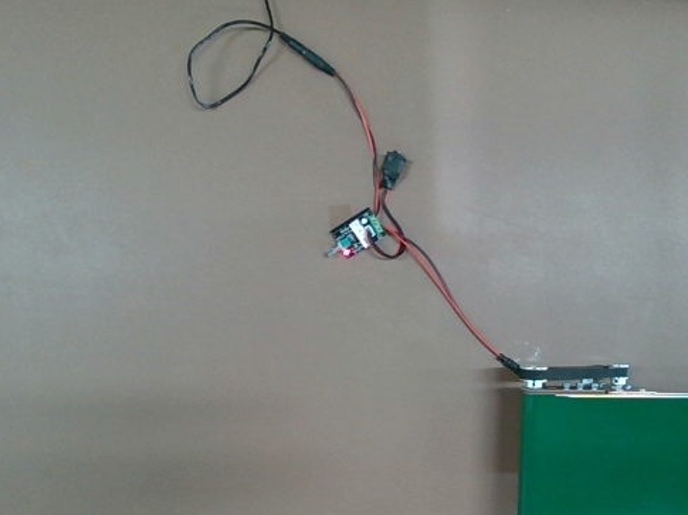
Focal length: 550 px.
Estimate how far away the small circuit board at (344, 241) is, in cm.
59.7
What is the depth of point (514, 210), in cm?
59.8
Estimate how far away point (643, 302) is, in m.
0.61
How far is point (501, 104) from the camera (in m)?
0.59
